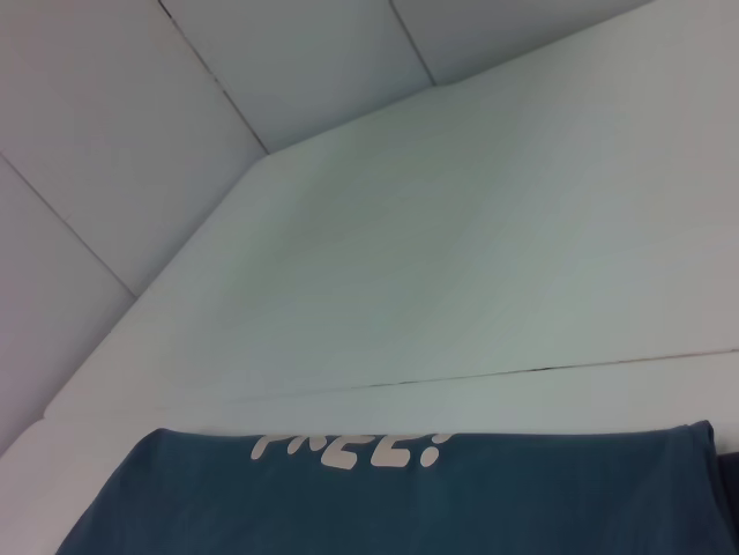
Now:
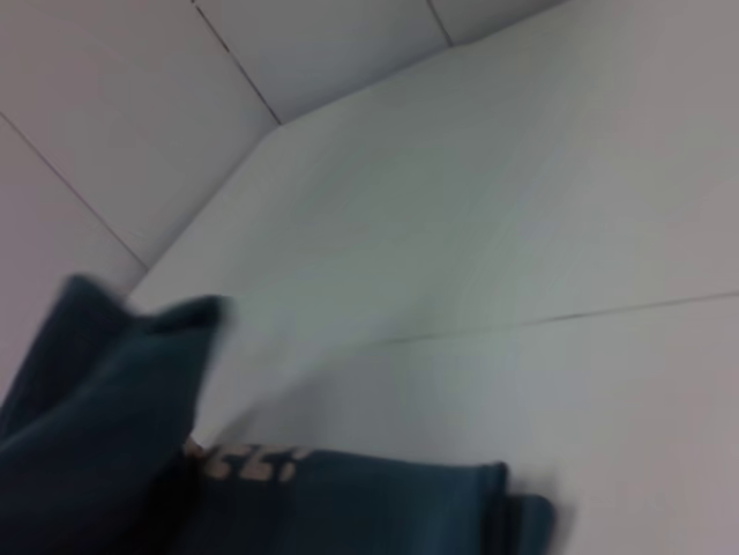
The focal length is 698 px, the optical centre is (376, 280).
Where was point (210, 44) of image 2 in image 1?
[200, 76]
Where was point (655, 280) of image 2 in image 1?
[621, 335]
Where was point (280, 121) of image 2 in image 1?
[267, 151]
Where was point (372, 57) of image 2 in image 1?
[358, 92]
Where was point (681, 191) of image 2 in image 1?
[647, 247]
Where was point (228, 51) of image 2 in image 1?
[217, 83]
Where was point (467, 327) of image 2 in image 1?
[445, 374]
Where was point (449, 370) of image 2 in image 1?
[429, 416]
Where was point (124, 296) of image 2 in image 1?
[112, 325]
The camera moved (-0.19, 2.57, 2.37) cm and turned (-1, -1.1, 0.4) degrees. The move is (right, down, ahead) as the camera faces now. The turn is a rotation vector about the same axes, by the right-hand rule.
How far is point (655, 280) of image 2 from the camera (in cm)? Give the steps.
Same point in image 1: (621, 335)
Lens distortion: small
Without the rotation = (621, 335) rotated by (1, 1.1, -0.4) degrees = (636, 321)
Disparity in y = 321 - 280 = 41 px
Pixels from centre = 321 - 280 = 41 px
Depth = (focal length * move down - pixels from centre * move ahead) / disparity = (698 * 2.57 - 41 * 2.37) / 41 = (1793.86 - 97.17) / 41 = 1696.69 / 41 = 41.4 cm
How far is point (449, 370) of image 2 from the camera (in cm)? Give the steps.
Same point in image 1: (429, 416)
Lens distortion: small
Without the rotation = (429, 416) rotated by (1, 1.1, -0.4) degrees = (443, 403)
Disparity in y = 403 - 370 = 33 px
Pixels from centre = 403 - 280 = 123 px
Depth = (focal length * move down - pixels from centre * move ahead) / disparity = (698 * 2.57 - 123 * 2.37) / 33 = (1793.86 - 291.51) / 33 = 1502.35 / 33 = 45.5 cm
